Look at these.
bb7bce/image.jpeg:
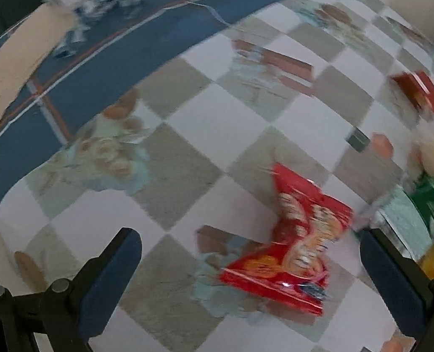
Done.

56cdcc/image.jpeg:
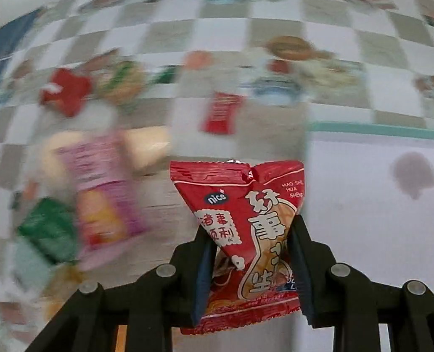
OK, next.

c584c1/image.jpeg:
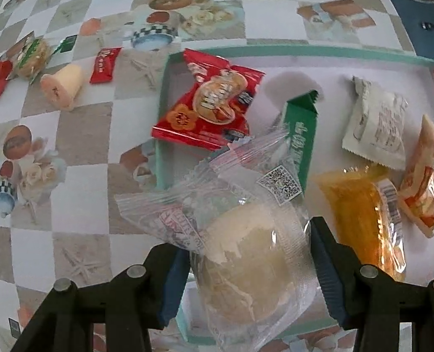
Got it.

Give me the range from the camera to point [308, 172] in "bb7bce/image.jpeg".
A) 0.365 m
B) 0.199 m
B
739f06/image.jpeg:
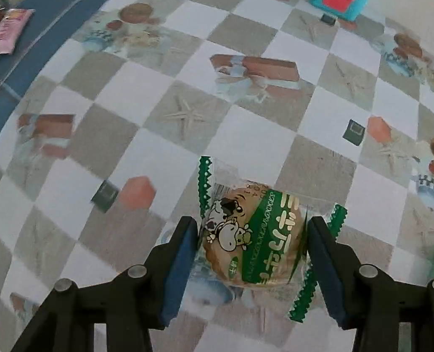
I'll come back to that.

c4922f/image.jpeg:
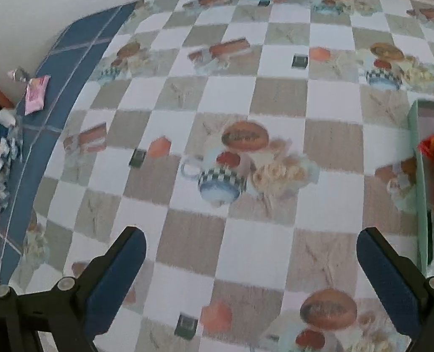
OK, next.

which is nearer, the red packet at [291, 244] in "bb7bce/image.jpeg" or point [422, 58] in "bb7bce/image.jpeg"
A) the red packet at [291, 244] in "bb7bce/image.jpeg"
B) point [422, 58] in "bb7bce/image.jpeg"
A
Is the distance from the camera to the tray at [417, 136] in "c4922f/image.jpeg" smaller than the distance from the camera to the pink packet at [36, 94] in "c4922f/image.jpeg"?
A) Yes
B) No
A
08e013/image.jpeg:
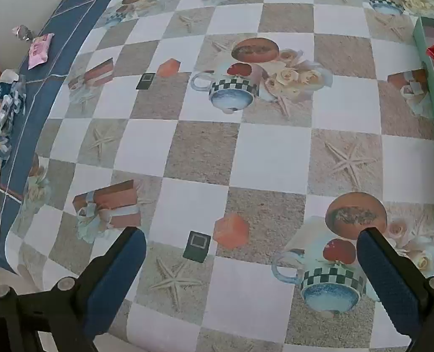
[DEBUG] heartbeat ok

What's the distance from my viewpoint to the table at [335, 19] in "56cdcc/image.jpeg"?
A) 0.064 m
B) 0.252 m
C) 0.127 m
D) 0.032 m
B
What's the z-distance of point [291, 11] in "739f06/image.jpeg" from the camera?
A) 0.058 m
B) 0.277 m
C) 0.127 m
B
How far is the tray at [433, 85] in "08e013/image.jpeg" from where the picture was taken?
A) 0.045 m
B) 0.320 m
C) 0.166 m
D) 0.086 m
C
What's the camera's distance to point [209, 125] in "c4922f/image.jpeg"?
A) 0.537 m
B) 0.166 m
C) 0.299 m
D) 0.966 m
C
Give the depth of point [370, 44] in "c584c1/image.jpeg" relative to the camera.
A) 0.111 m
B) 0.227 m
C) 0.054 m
B
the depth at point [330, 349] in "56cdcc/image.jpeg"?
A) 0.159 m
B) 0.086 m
A
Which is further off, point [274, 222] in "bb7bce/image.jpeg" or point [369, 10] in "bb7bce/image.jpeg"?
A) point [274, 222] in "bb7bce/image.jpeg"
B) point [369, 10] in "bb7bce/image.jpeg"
B
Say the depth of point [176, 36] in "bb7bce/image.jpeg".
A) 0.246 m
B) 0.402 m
A
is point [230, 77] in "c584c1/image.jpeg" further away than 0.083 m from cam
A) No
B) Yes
B
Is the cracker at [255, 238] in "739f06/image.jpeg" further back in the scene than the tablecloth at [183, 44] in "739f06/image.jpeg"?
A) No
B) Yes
A
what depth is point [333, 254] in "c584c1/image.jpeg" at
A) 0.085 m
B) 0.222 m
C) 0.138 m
A
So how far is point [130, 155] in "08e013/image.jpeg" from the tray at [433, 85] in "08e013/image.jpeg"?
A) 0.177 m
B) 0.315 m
B
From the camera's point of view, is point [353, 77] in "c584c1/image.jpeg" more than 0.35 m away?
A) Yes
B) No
B
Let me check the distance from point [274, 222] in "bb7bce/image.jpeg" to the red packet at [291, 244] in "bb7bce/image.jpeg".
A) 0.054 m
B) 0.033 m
A
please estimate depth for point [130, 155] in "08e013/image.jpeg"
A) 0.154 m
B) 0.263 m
B
